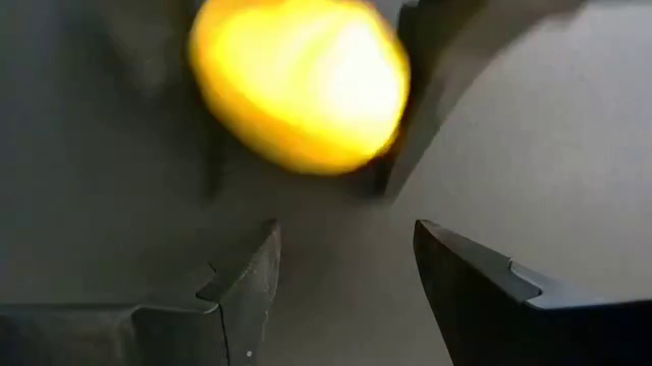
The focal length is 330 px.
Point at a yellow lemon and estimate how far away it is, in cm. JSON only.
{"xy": [300, 60], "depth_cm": 8.9}
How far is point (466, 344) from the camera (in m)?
0.08
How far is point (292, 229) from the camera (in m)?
0.14
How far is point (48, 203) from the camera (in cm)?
12.2
